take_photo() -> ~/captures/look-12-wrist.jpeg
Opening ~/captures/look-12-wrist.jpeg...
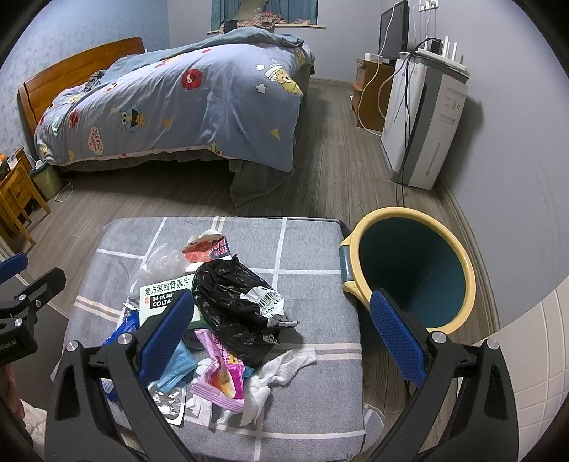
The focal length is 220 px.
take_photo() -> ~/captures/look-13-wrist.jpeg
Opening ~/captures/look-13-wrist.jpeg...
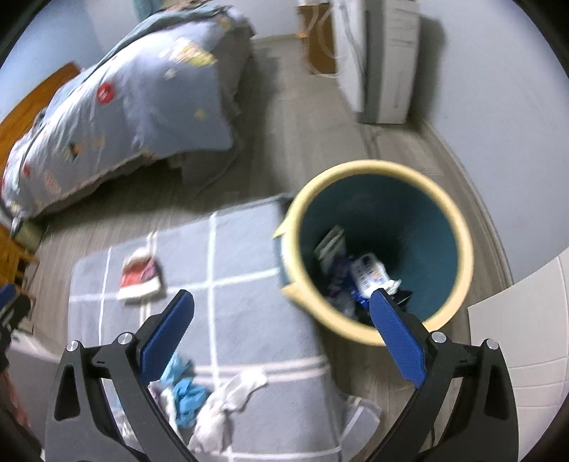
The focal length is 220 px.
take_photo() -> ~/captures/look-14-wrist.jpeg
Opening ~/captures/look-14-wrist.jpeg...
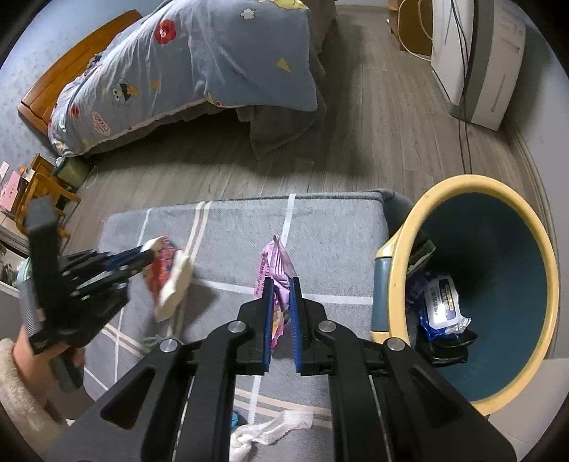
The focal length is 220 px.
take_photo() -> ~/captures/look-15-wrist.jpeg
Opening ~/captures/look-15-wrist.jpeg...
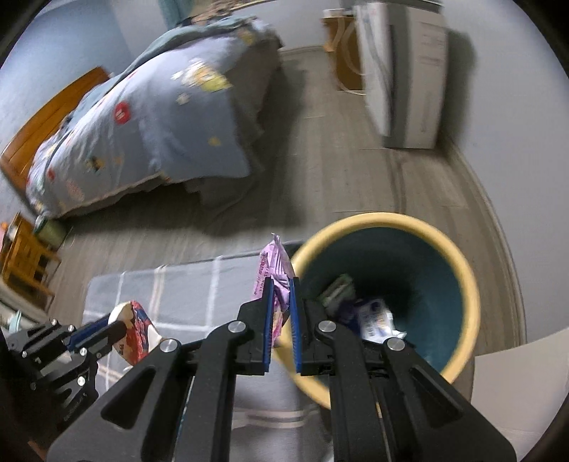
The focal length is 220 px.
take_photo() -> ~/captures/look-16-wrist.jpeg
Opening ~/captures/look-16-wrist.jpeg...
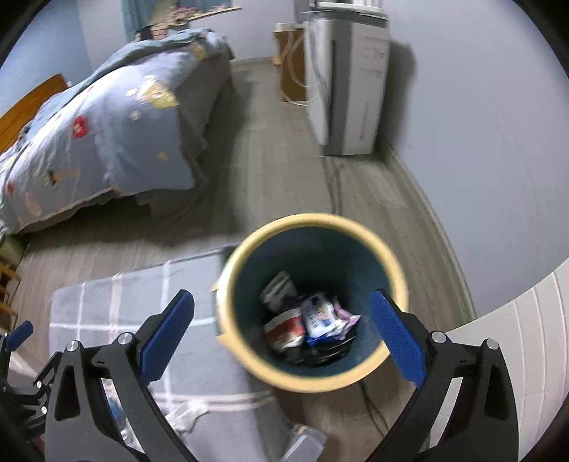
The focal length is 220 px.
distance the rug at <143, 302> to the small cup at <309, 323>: 33.8 cm
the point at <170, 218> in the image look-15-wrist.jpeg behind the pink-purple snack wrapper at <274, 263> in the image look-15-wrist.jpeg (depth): 64.6 cm
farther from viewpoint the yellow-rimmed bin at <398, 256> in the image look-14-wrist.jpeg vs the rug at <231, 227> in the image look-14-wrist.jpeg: the rug
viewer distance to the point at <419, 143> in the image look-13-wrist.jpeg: 68.8 cm
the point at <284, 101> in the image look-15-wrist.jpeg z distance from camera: 115.2 cm
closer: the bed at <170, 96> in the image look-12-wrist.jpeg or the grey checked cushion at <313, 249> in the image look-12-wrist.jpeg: the grey checked cushion
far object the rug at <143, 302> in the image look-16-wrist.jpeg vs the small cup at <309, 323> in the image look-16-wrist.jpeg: the small cup
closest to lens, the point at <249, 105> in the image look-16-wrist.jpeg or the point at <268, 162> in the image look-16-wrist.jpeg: the point at <268, 162> in the image look-16-wrist.jpeg
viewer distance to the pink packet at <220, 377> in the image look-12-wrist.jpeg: 17.2 cm
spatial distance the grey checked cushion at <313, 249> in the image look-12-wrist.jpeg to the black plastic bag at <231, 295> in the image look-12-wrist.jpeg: 17.5 cm
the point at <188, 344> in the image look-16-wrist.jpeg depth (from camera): 27.2 cm
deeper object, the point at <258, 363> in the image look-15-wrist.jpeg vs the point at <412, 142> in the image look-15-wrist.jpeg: the point at <412, 142> in the image look-15-wrist.jpeg
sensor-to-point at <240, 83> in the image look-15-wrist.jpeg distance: 69.4 cm
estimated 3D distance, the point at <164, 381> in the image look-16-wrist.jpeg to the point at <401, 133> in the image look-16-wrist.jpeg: 96.8 cm
